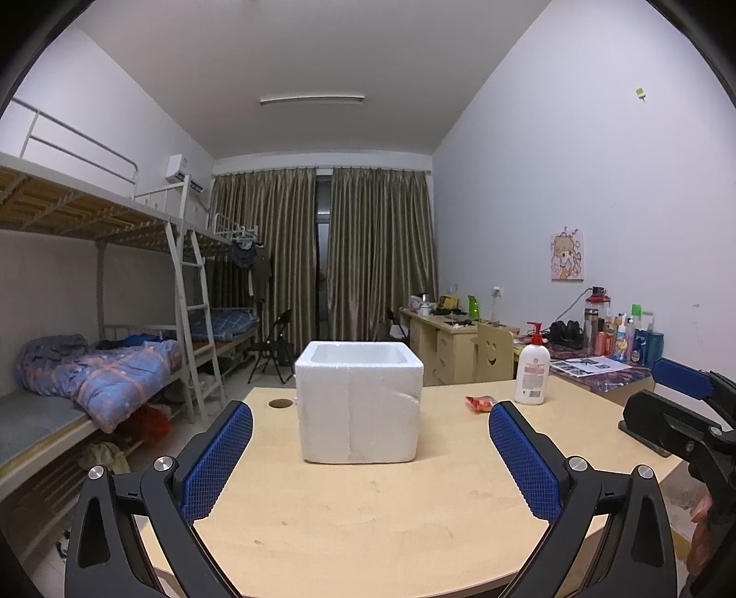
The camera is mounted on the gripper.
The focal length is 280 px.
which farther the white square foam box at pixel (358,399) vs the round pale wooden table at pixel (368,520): the white square foam box
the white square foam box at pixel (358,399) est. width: 7 in
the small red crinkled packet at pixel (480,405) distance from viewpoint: 22 in
